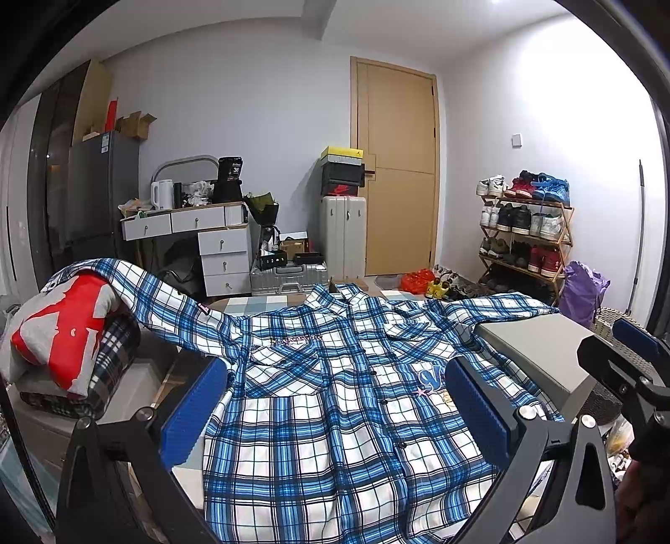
Operator: Let me check the distance from the plaid shirt at (335, 402) to the spot at (324, 482). No need to be exact. Spell it out.
Robot: Fifteen centimetres.
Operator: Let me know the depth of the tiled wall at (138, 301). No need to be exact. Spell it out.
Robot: No tiled wall visible.
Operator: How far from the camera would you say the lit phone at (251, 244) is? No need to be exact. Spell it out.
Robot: No lit phone in this image.
